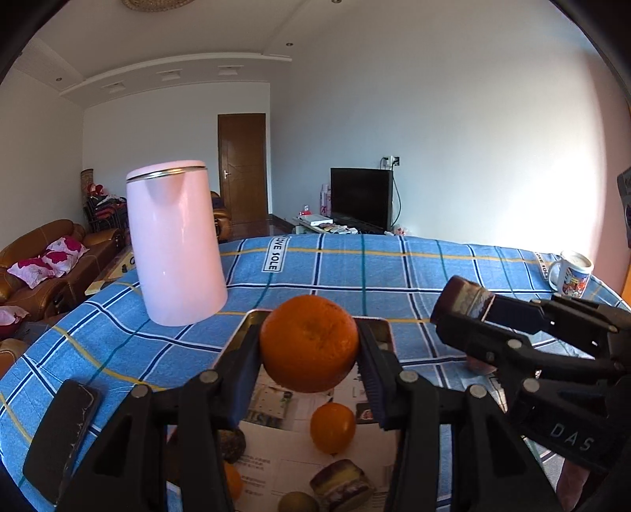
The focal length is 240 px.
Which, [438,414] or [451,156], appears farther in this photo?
[451,156]

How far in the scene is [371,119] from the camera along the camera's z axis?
1.684 m

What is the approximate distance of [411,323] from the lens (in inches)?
11.53

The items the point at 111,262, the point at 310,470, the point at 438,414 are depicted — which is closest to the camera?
the point at 438,414

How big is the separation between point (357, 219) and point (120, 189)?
12.358 ft

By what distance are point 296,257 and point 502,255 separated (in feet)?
1.442

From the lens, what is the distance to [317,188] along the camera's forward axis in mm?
2755

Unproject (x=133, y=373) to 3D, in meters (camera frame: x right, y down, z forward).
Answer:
(-0.193, 0.115, 0.195)

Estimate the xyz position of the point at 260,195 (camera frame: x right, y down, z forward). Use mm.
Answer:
(-895, -1371, 4265)

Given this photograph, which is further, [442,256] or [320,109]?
[320,109]

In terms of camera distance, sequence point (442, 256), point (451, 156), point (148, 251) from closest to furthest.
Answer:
point (148, 251), point (442, 256), point (451, 156)

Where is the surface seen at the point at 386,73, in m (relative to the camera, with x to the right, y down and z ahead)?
(0.609, -1.535, 1.346)

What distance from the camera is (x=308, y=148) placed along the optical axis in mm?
2731

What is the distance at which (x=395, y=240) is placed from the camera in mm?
437

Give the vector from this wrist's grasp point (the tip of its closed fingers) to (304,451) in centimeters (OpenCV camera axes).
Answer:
(-0.3, 10.3, 1.4)

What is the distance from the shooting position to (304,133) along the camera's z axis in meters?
2.751

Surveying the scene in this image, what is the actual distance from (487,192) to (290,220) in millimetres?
3014

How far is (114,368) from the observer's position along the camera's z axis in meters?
0.197

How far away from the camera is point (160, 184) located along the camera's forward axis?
22.6cm

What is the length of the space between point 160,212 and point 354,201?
1.793 metres

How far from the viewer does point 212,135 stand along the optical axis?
3418 mm

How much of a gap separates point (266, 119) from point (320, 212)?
101.88 inches

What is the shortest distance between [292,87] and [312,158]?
1333 mm

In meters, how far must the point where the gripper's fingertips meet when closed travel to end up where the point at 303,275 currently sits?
0.271

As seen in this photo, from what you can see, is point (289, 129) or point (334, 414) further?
point (289, 129)

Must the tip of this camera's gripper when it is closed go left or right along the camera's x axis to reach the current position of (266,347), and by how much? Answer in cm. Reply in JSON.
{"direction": "left", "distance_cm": 1.8}

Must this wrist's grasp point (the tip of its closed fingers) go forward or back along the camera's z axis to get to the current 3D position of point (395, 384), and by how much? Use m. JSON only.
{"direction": "back", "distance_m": 0.058}
